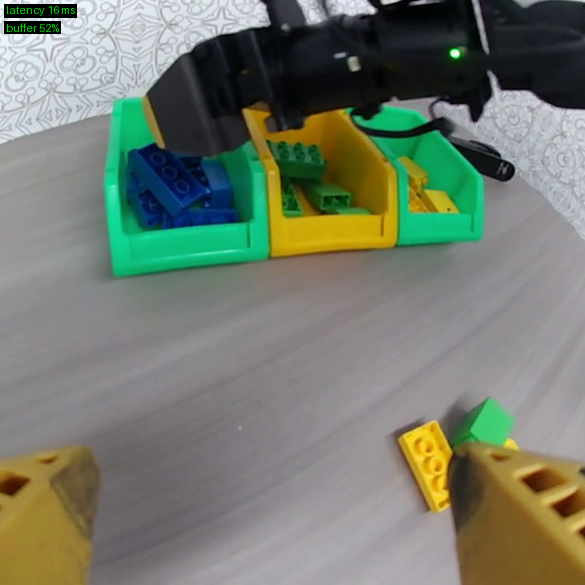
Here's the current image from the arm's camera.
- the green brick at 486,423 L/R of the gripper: right
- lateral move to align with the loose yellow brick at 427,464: 4 inches to the right
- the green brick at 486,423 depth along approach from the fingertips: 4 inches
